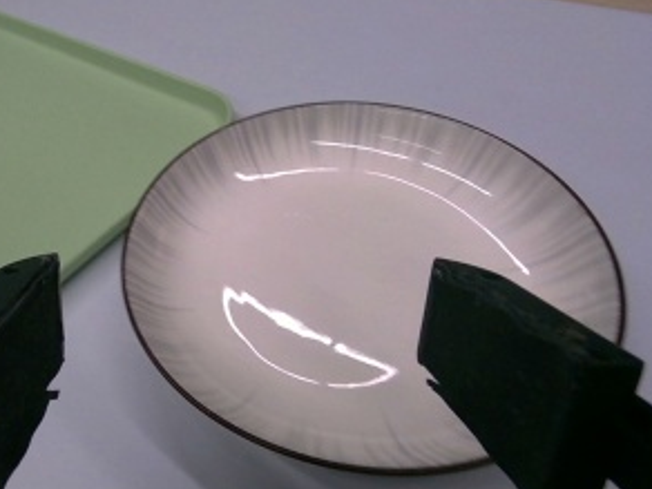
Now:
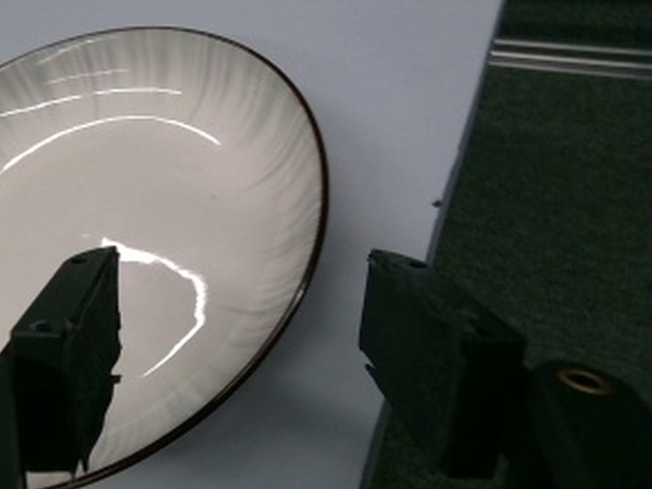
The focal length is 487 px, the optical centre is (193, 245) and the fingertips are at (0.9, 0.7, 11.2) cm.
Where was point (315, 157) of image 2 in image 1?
[607, 264]
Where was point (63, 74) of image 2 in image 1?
[332, 126]
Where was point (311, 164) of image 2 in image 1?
[599, 268]
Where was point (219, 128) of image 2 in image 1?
[479, 209]
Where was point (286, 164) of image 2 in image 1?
[558, 259]
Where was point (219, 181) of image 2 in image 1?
[475, 255]
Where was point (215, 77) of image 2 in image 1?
[483, 166]
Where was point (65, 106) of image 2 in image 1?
[325, 150]
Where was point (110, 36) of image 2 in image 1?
[387, 110]
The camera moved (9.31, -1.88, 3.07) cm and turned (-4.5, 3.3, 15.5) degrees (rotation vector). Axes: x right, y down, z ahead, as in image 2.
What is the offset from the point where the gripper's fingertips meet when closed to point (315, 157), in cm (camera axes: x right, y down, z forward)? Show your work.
In image 1: (607, 264)
Lens distortion: small
Without the rotation = (607, 264) rotated by (4.5, -3.3, -15.5) degrees = (550, 123)
Disparity in x = 550 - 315 = 235 px
Pixels from centre = 550 - 193 = 357 px
Depth = (focal length · move right - pixels from centre · move ahead) / disparity = (487 · 9.31 - 357 · 3.07) / 235 = (4533.97 - 1095.99) / 235 = 3437.98 / 235 = 14.6 cm
Right of the camera = (x - centre x) · depth / focal length = (315 - 193) · 14.6 / 487 = 3.7 cm
Down from the camera = (y - centre y) · depth / focal length = (157 - 245) · 14.6 / 487 = -2.6 cm
Offset = (right, down, depth) - fingertips = (3.7, -2.6, 14.6) - (0.9, 0.7, 11.2) = (2.8, -3.3, 3.4) cm
Would closing now pinch that exact spot? no
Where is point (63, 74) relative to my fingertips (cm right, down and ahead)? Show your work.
In image 1: (332, 126)
Lens distortion: small
Without the rotation = (332, 126) rotated by (4.5, -3.3, -15.5) degrees = (263, 57)
Disparity in x = 263 - 63 = 200 px
Pixels from centre = 263 - 193 = 70 px
Depth = (focal length · move right - pixels from centre · move ahead) / disparity = (487 · 9.31 - 70 · 3.07) / 200 = (4533.97 - 214.9) / 200 = 4319.07 / 200 = 21.6 cm
Right of the camera = (x - centre x) · depth / focal length = (63 - 193) · 21.6 / 487 = -5.8 cm
Down from the camera = (y - centre y) · depth / focal length = (74 - 245) · 21.6 / 487 = -7.6 cm
Offset = (right, down, depth) - fingertips = (-5.8, -7.6, 21.6) - (0.9, 0.7, 11.2) = (-6.7, -8.3, 10.4) cm
Would closing now pinch that exact spot? no
